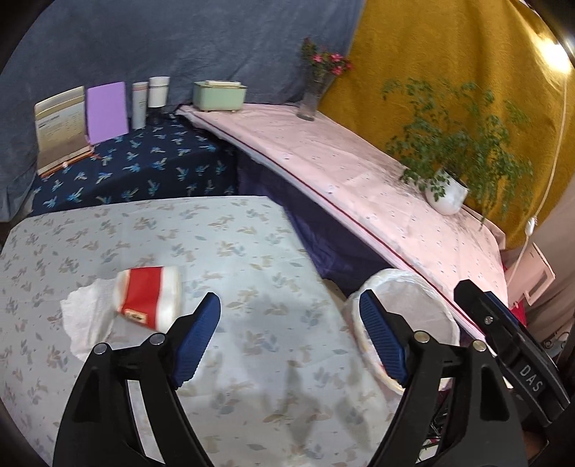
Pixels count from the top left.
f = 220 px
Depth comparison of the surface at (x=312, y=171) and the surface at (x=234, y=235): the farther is the surface at (x=312, y=171).
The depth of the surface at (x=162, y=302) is 21.6 cm.
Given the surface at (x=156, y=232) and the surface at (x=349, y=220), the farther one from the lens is the surface at (x=349, y=220).
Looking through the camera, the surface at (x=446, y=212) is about 63.8 cm away.
